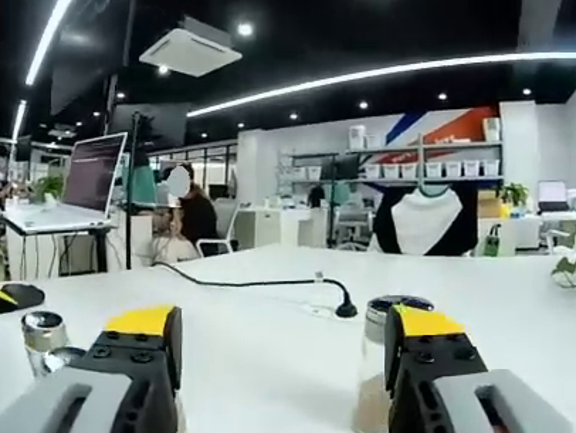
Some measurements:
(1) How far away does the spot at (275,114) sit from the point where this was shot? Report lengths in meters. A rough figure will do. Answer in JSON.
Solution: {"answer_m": 5.6}
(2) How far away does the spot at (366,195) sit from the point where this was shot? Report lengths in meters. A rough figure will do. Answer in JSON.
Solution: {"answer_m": 5.1}
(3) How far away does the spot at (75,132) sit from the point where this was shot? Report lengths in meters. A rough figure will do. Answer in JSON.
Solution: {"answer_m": 4.8}
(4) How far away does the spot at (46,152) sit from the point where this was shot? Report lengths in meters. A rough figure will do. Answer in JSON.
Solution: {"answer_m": 4.7}
